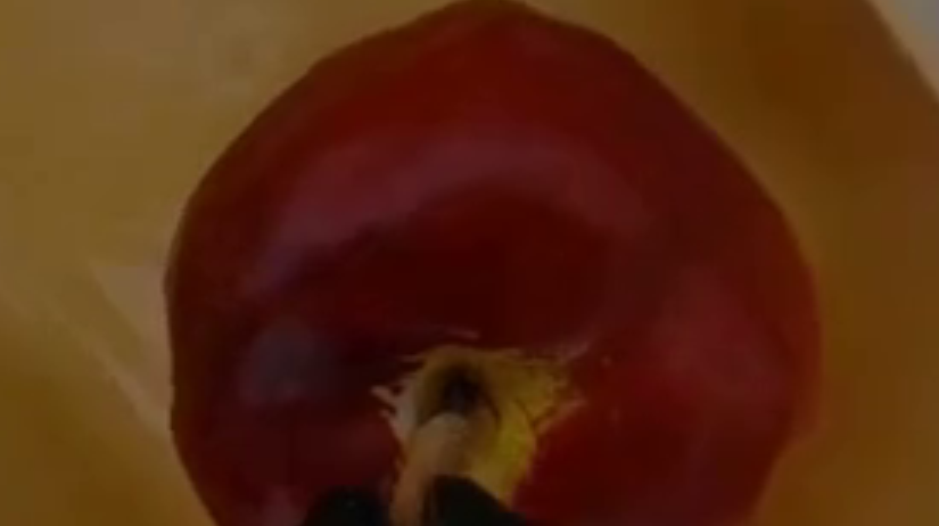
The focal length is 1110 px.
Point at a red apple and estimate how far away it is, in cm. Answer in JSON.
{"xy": [479, 216], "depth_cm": 10.9}
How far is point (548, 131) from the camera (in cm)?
11.0
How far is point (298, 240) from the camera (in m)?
0.11
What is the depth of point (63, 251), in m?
0.19
